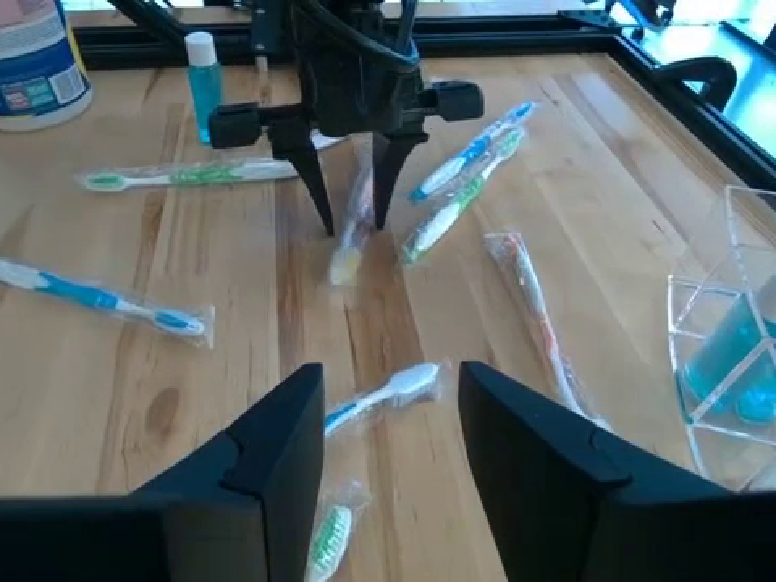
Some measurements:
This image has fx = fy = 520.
Input: Say right or left: where are the gripper jaws relative to the toothbrush at x=33, y=280 in the photo?
Output: right
Input: would the gripper's fingertips end up short of the toothbrush at x=33, y=280 after going 20 inches forward?
Output: no
